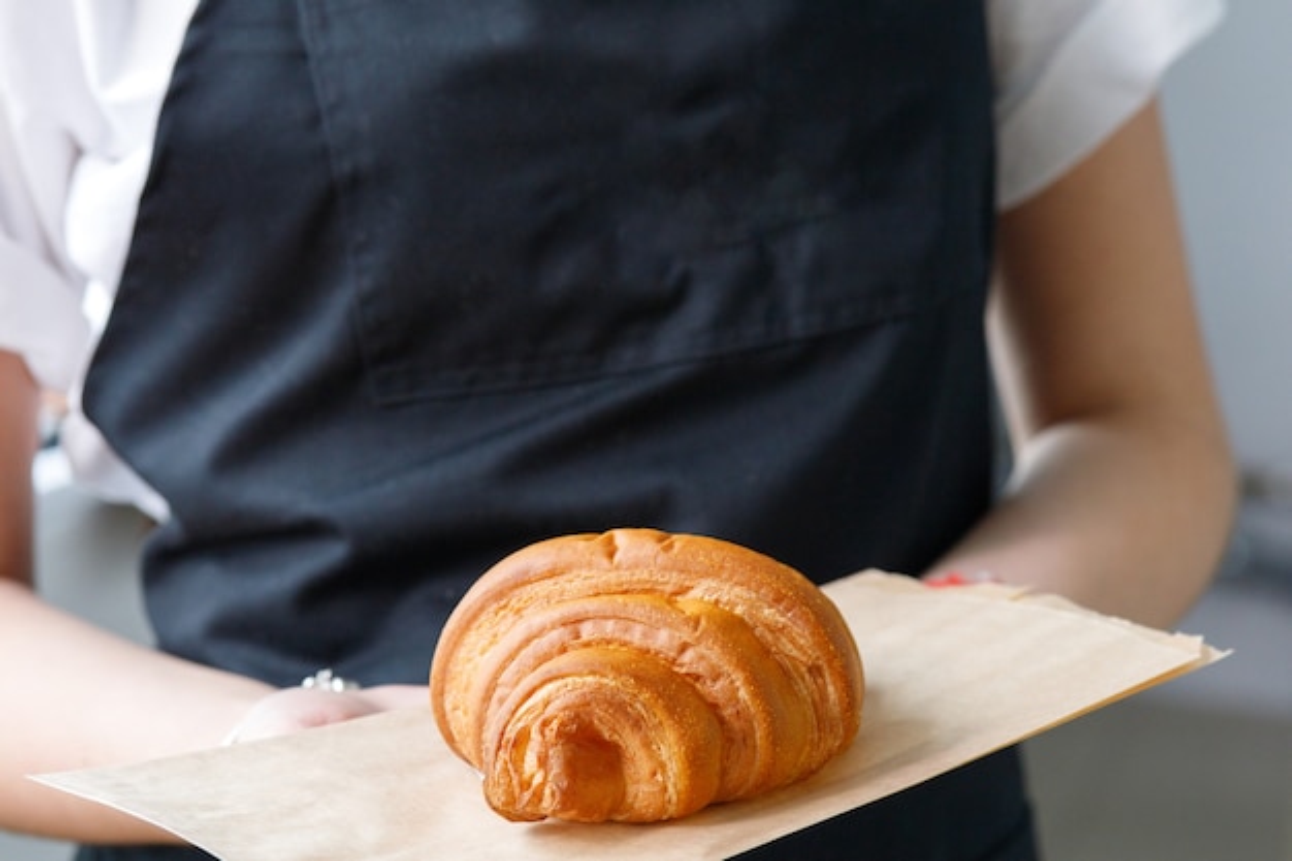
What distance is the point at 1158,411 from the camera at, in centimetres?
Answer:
97.5 cm.
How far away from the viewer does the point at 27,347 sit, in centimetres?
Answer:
86.5 cm.
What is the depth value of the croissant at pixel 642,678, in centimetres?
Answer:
67.3 cm.
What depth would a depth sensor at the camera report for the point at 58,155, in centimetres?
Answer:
85.7 cm.
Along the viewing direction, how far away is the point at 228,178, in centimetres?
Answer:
84.0 cm.
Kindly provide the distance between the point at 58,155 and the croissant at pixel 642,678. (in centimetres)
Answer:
32.2 cm.
